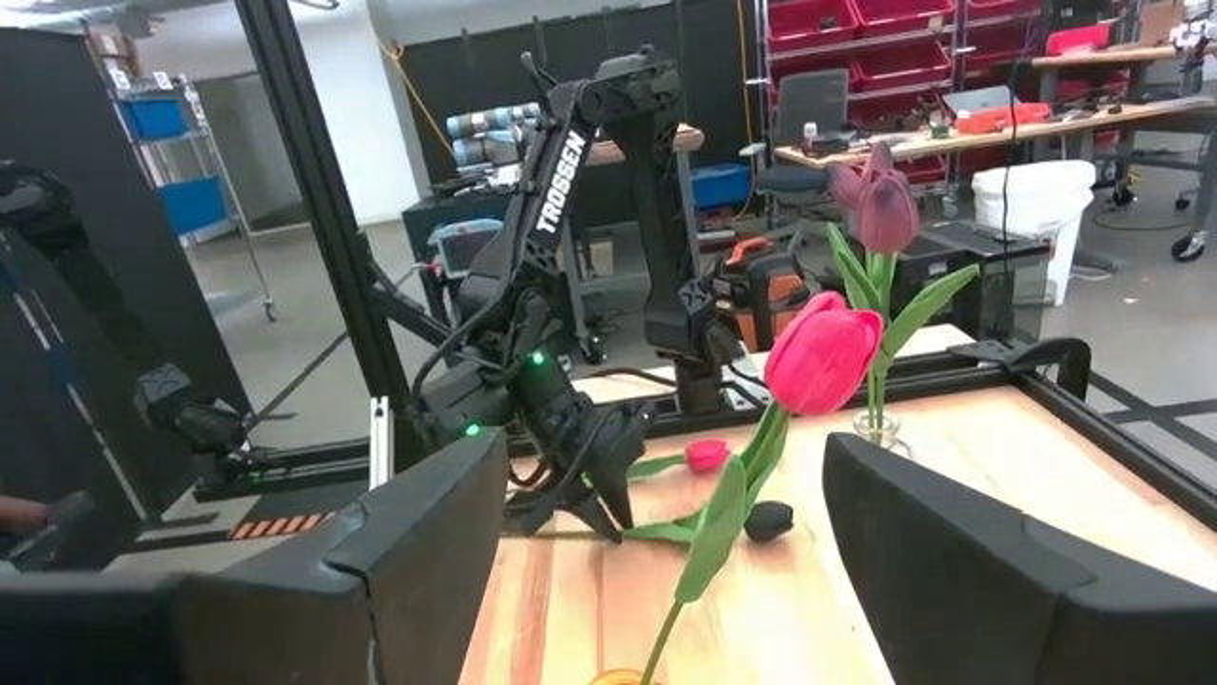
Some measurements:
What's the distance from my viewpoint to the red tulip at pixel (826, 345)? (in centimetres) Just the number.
21

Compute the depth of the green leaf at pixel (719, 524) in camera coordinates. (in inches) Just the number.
9

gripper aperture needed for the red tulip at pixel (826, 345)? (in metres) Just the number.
0.03

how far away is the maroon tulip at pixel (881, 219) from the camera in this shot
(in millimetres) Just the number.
338

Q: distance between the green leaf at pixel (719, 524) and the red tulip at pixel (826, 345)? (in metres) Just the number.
0.08

